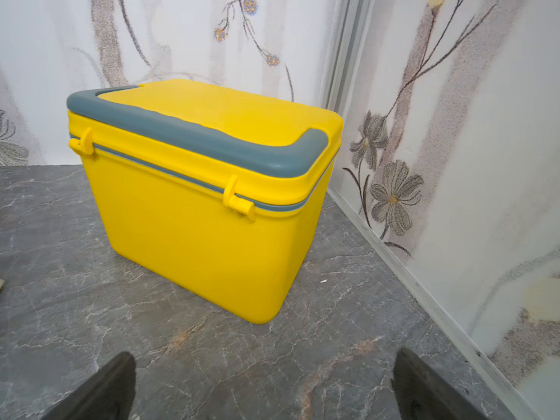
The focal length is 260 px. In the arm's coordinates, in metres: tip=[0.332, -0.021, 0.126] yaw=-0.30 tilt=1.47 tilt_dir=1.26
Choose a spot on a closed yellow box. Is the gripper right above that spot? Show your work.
Closed yellow box: at (206, 221)
Where the gripper would land: below the picture
Offset right in the picture ≈ -0.042 m
Offset up in the picture ≈ 0.115 m
Picture right, in the arm's axes = (cos(yaw), sin(yaw)) = (cos(-0.30), sin(-0.30)) = (0.955, -0.296)
Picture up, in the arm's axes = (-sin(yaw), cos(yaw)) = (0.296, 0.955)
Move = offset right × picture right + offset up × picture up = -0.042 × (0.955, -0.296) + 0.115 × (0.296, 0.955) = (-0.006, 0.122) m
Target = tip + move = (0.332, -0.021) + (-0.006, 0.122) = (0.326, 0.101) m
Distance to move = √((-0.006)² + 0.122²) = 0.122 m
Lined up (within 0.02 m)? 0.122 ≥ 0.02, so no
